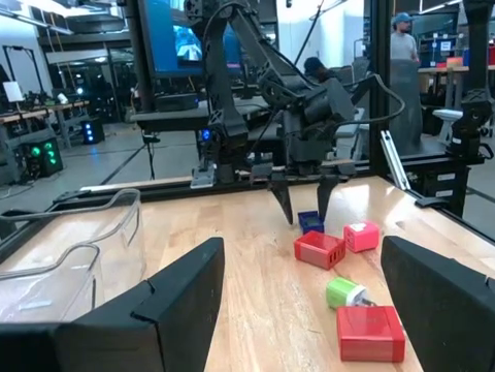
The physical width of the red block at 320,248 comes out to 6.6 cm.
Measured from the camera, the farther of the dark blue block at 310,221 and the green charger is the dark blue block.
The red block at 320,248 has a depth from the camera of 43.9 cm.
